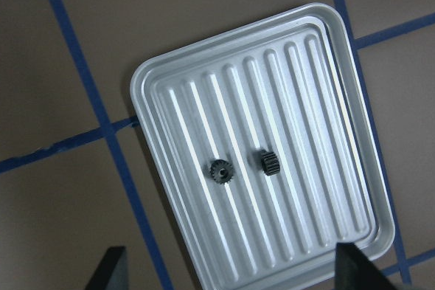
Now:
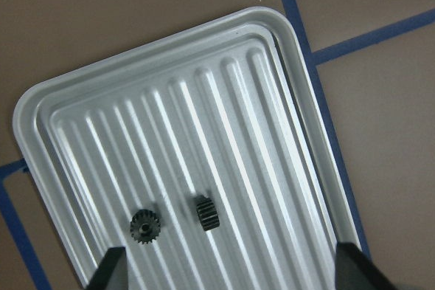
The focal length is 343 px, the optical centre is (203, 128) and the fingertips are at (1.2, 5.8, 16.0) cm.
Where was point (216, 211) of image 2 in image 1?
[277, 160]
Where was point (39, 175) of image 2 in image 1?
[147, 129]
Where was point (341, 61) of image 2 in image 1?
[377, 47]
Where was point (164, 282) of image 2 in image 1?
[233, 217]
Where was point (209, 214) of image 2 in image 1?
[273, 162]
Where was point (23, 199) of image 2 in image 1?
[130, 148]
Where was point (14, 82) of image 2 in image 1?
[128, 57]
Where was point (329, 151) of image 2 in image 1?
[366, 118]
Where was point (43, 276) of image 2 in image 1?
[142, 209]
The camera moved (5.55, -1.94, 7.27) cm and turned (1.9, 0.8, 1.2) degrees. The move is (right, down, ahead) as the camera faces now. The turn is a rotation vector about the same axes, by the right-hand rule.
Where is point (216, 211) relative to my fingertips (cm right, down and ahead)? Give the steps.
In image 1: (277, 160)
Lens distortion: small
Without the rotation = (277, 160) rotated by (-1.9, -0.8, -1.2) degrees = (273, 170)
Parallax in x = 273 - 216 = 57 px
Pixels from centre = 273 - 203 = 70 px
Depth = (focal length * move right - pixels from centre * move ahead) / parallax = (343 * 5.55 - 70 * 7.27) / 57 = (1903.65 - 508.9) / 57 = 1394.75 / 57 = 24.5 cm
Right of the camera = (x - centre x) * depth / focal length = (216 - 203) * 24.5 / 343 = 0.9 cm
Down from the camera = (y - centre y) * depth / focal length = (211 - 128) * 24.5 / 343 = 5.9 cm
From the fingertips = (right, down, depth) - fingertips = (0.9, 5.9, 24.5) - (1.2, 5.8, 16.0) = (-0.3, 0.1, 8.5) cm
If I closed now, would that point be between the fingertips? no
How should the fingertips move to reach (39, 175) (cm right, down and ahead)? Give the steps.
In image 1: (147, 129)
Lens distortion: small
Without the rotation = (147, 129) rotated by (-1.9, -0.8, -1.2) degrees = (142, 142)
Parallax in x = 142 - 39 = 103 px
Pixels from centre = 142 - 203 = -61 px
Depth = (focal length * move right - pixels from centre * move ahead) / parallax = (343 * 5.55 - (-61) * 7.27) / 103 = (1903.65 - (-443.47)) / 103 = 2347.12 / 103 = 22.8 cm
Right of the camera = (x - centre x) * depth / focal length = (39 - 203) * 22.8 / 343 = -10.9 cm
Down from the camera = (y - centre y) * depth / focal length = (175 - 128) * 22.8 / 343 = 3.1 cm
From the fingertips = (right, down, depth) - fingertips = (-10.9, 3.1, 22.8) - (1.2, 5.8, 16.0) = (-12.1, -2.7, 6.8) cm
If I closed now, would that point be between the fingertips? no
